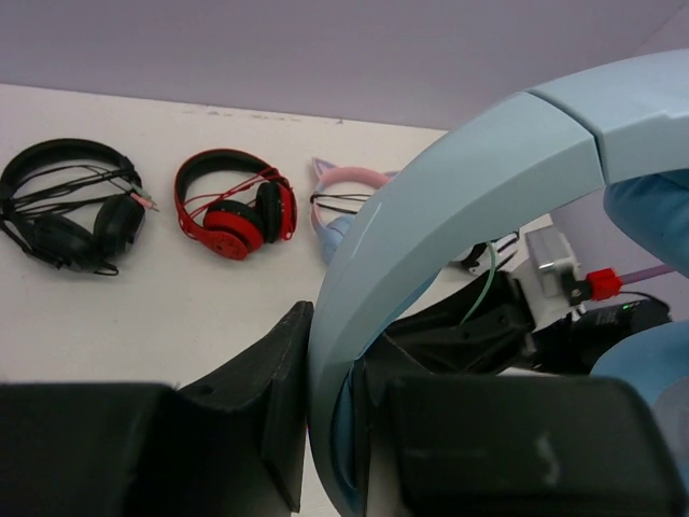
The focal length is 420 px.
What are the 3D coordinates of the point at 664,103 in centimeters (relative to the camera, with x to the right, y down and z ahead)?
(4.8, -2.4, 6.3)

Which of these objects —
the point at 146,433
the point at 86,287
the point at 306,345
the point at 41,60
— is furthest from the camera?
the point at 41,60

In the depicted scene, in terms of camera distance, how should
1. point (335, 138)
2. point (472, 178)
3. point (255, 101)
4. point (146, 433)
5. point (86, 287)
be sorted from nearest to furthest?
point (146, 433) < point (472, 178) < point (86, 287) < point (255, 101) < point (335, 138)

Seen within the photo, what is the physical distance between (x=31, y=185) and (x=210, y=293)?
10.73 inches

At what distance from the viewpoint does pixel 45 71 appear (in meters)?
0.609

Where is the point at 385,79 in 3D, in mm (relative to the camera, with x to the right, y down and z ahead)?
(68, -326, 739)

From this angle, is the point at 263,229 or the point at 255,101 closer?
the point at 263,229

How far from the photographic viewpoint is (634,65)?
0.072 metres

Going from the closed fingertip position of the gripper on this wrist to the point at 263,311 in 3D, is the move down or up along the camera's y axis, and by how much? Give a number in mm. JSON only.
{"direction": "down", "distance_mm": 52}

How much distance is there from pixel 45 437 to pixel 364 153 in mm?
792

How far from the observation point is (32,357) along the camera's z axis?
1.603ft

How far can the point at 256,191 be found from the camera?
64.0cm

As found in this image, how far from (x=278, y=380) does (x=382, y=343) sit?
31 mm

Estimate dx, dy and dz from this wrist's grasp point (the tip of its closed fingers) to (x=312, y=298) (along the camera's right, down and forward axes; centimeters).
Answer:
(-4.6, 3.6, 48.7)

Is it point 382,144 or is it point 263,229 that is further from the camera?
point 382,144

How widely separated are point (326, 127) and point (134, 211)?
0.388 metres

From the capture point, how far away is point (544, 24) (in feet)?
2.251

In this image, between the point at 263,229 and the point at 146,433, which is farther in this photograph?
the point at 263,229

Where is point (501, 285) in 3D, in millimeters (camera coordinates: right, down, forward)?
(128, 18, 350)

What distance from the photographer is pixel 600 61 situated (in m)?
0.785

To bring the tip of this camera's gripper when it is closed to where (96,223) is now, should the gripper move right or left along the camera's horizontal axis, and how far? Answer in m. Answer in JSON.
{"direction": "left", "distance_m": 0.299}

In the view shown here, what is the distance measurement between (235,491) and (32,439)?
3.4cm

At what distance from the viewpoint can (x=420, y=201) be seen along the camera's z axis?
0.078 meters

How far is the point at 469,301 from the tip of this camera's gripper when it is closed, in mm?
239

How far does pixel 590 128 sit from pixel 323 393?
0.074 m

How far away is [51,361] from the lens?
1.618ft

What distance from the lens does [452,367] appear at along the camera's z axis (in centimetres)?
35.5
